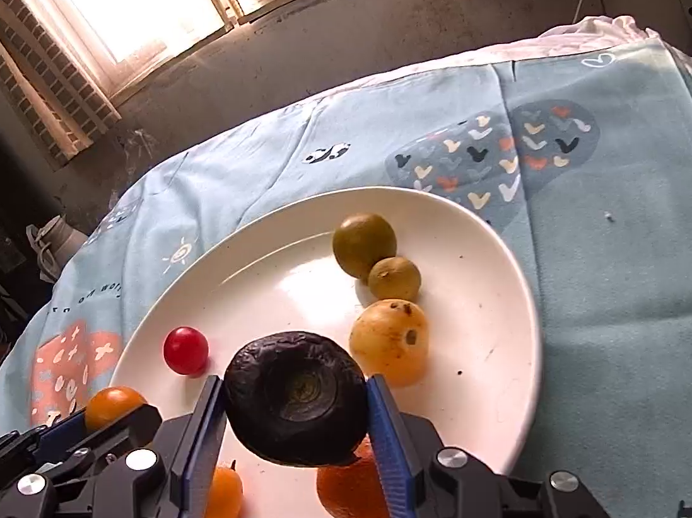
**Question:** Which way would a fan aimed from the dark wrinkled fruit near (295,392) at the small red tomato near (186,350) push the air, right or left as seen by the camera?
**Answer:** left

**Question:** Does dragging the small red tomato near (186,350) rightward take it away from the middle of the image?
**Answer:** no

**Question:** Scanning this photo from bottom to top, which of the small red tomato near (186,350) or the large orange mandarin near (351,494) do you reach last?
**Answer:** the small red tomato

